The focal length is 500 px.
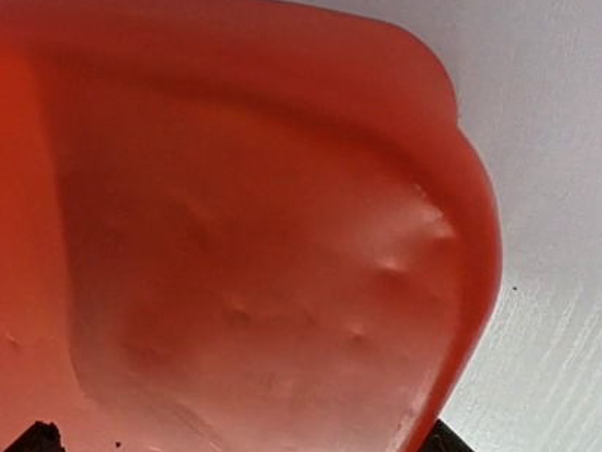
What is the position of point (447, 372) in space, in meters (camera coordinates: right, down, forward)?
(0.022, 0.021, 0.069)

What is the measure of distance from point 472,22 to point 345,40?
3.3 centimetres

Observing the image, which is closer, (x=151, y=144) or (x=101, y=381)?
(x=151, y=144)

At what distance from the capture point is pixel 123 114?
0.203 ft

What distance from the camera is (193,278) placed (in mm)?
71

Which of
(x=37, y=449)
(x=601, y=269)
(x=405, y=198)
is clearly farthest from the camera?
(x=601, y=269)

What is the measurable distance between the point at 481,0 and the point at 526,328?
0.268ft

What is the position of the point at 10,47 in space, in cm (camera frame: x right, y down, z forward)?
(-4.4, -2.7, 6.4)

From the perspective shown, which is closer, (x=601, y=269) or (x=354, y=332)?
(x=354, y=332)

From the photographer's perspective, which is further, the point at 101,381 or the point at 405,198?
the point at 101,381

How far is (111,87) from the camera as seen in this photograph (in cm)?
6.1

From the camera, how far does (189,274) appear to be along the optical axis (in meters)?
0.071

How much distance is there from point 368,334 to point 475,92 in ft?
0.206

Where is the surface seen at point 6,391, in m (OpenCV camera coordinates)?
(-0.079, 0.047, 0.116)

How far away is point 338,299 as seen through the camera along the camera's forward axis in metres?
0.066

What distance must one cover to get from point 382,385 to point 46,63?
0.068 m

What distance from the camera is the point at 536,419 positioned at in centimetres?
13.5

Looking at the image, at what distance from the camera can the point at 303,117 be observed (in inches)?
2.25

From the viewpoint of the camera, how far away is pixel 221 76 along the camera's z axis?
5.9 cm

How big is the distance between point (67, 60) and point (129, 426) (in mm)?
78

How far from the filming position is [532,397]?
0.433 feet

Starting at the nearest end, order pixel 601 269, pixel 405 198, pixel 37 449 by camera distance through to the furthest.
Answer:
pixel 405 198, pixel 37 449, pixel 601 269
